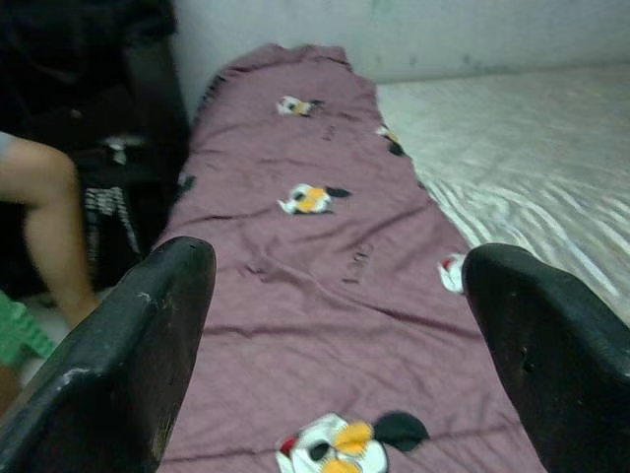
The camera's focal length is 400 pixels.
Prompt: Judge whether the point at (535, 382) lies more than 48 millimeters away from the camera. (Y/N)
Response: Y

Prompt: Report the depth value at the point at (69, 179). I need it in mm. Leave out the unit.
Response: 878

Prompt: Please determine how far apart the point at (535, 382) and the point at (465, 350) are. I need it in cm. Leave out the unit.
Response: 40.3

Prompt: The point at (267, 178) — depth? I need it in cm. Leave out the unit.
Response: 80.8

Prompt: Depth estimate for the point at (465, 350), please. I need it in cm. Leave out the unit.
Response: 44.2

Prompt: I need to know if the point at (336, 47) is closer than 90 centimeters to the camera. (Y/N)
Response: N

